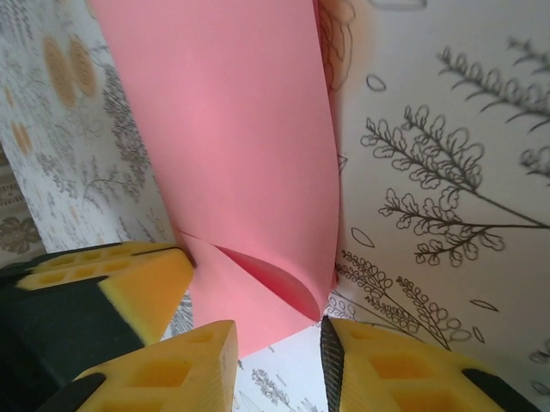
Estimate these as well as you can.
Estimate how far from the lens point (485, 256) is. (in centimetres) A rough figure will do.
approx. 7 centimeters
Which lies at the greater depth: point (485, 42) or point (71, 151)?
point (71, 151)
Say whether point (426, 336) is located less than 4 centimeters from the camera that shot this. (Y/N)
N
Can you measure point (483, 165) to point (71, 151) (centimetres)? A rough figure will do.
approx. 26 centimeters
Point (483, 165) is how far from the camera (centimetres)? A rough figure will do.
approx. 6 centimeters
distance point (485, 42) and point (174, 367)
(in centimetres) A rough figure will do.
approx. 8 centimeters
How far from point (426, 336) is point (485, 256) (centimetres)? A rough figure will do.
approx. 3 centimeters
